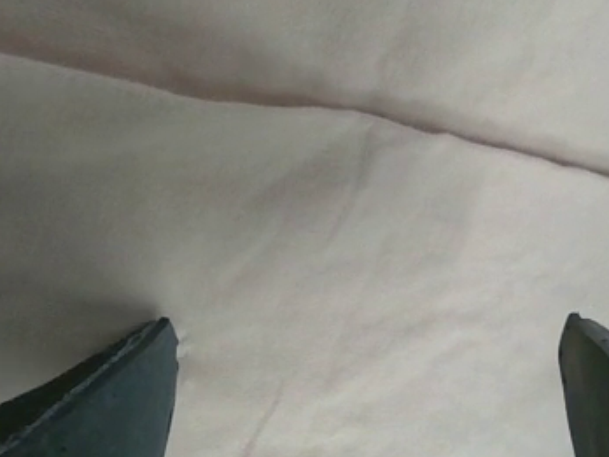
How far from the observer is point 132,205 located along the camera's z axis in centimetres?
13.8

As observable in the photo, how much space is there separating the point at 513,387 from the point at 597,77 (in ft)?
0.340

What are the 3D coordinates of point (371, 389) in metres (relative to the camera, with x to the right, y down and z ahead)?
(0.018, 0.043, 0.202)

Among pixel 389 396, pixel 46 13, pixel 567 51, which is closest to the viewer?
pixel 46 13

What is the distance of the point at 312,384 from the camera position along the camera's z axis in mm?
188

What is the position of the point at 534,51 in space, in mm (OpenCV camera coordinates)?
(54, -42, 175)

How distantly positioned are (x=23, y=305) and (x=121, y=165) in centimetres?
3.0

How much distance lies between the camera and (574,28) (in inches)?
7.05

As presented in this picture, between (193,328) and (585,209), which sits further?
(585,209)

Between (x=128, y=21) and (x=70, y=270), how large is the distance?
4.5 cm

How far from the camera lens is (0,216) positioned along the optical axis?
4.99 inches

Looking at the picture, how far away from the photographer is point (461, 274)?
7.81 inches

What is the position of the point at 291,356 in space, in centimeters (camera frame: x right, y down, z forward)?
(-0.3, 3.0, 17.9)

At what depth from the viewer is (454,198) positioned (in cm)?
18.3

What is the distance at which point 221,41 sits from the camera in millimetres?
132

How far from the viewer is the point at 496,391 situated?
0.773ft

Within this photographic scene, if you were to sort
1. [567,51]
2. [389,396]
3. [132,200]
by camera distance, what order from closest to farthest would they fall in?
1. [132,200]
2. [567,51]
3. [389,396]

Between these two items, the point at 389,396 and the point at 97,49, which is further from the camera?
the point at 389,396

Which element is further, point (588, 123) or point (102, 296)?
point (588, 123)

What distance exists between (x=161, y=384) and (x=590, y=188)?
5.37 inches

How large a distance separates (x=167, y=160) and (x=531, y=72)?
0.092 meters

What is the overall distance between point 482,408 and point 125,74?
16.2 cm

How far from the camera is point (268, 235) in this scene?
0.519ft
